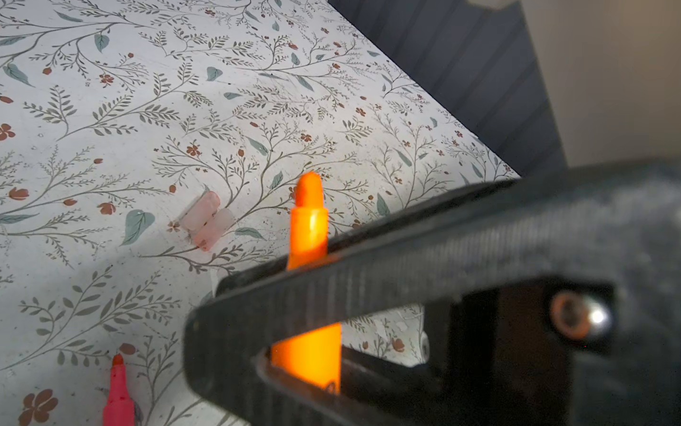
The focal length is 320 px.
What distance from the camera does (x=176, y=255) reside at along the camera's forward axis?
0.749ft

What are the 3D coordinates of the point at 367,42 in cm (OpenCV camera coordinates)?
(4.7, -30.6, 65.3)

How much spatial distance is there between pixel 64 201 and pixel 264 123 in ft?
0.70

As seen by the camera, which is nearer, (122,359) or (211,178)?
(122,359)

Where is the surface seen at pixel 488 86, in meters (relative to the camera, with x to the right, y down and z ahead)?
(0.257, -0.209, 0.628)

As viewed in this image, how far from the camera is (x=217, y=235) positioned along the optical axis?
0.819 feet

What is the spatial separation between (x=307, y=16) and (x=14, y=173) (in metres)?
0.53

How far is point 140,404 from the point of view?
16.7cm

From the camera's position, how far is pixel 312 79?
0.48m

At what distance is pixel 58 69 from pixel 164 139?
0.382ft

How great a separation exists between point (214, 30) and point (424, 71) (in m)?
0.42

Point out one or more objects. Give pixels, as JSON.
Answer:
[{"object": "uncapped orange pen", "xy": [307, 227]}]

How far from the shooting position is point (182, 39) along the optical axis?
391 mm

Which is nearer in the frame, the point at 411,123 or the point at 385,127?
the point at 385,127

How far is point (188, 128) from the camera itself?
0.31m

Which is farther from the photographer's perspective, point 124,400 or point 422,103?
point 422,103

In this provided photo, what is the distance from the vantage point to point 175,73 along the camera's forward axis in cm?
34.9

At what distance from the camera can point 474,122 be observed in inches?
25.91
